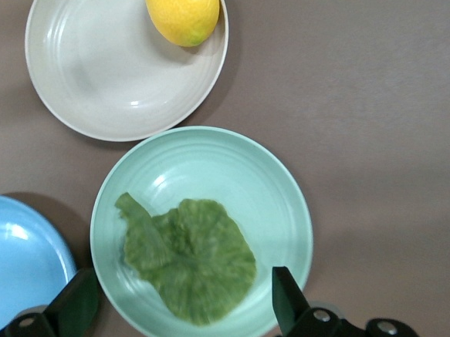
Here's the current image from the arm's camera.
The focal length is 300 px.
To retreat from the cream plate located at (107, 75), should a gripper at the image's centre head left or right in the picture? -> Right
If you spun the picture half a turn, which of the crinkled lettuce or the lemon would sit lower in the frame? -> The lemon
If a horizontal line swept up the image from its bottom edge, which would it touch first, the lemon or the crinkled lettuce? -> The crinkled lettuce
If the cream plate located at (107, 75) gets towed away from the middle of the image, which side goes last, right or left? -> Right
